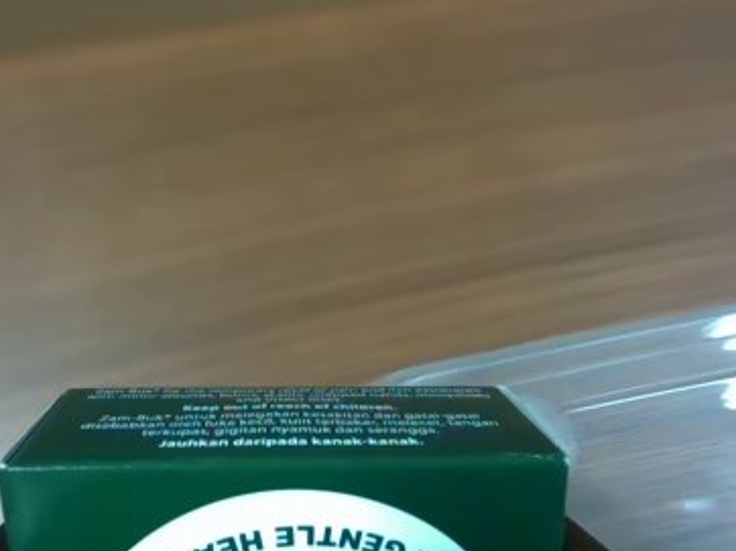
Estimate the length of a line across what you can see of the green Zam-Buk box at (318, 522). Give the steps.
Physical span ≈ 6.0 cm
Edge pixels: (7, 522), (562, 522)
Span in the image = 562 - 7 = 555 px
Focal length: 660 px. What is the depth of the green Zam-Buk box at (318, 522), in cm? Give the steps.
Distance = focal length · physical span / span in the image = 660 · 6.0 / 555 = 7.1 cm
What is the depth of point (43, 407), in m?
0.353
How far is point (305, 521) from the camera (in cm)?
6.9
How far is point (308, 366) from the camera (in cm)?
35.7
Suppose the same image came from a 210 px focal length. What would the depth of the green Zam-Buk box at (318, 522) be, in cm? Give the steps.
Distance = focal length · physical span / span in the image = 210 · 6.0 / 555 = 2.3 cm
